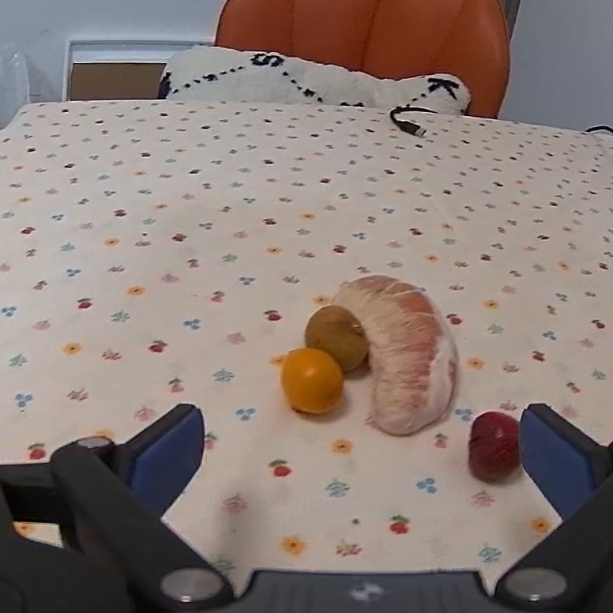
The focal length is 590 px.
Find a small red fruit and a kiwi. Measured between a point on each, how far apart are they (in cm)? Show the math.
Small red fruit: at (492, 445), depth: about 20.4 cm
Kiwi: at (336, 335), depth: about 23.9 cm
Difference across the image: about 6.9 cm
Depth difference = 23.9 - 20.4 = 3.5 cm
Straight-line distance = sqrt(difference across the image^2 + depth difference^2) = sqrt(6.9^2 + 3.5^2) = 7.7 cm
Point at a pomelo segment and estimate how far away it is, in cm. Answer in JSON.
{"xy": [409, 356], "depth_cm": 24.1}
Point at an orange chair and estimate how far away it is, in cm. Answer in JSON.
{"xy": [372, 23], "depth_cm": 94.1}
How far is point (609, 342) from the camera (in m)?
0.300
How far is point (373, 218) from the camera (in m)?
0.371
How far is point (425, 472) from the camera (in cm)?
21.1
